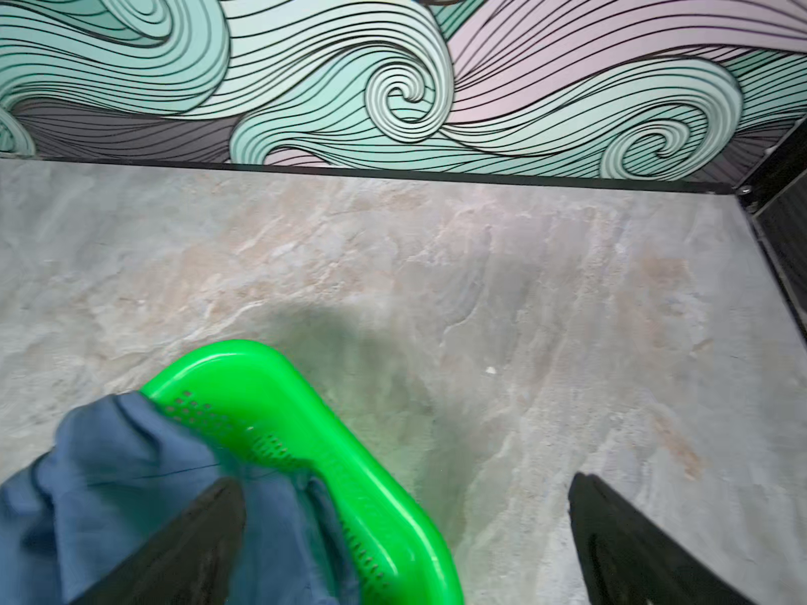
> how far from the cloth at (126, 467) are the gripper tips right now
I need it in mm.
214 mm
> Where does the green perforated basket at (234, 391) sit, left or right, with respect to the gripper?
left
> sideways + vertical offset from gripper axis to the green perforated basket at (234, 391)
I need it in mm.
133 mm left / 95 mm down
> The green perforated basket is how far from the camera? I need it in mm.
272 mm
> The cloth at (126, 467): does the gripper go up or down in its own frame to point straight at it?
down
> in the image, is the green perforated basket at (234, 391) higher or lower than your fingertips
higher
